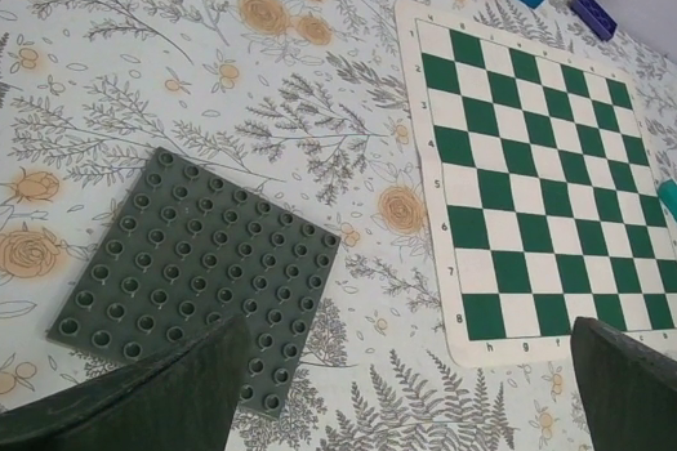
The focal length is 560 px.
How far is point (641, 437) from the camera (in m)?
0.10
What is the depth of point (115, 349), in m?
0.28
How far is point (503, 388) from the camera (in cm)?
42.0
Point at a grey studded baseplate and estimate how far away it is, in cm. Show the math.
Location: (208, 254)
Edge pixels: (100, 242), (313, 317)
Size in the image = √((313 - 100)² + (317 - 242)²) = 226 px
Actual size ≈ 12.6 cm
Distance from the camera = focal length · actual size / size in the image = 560 · 12.6 / 226 = 31.2 cm
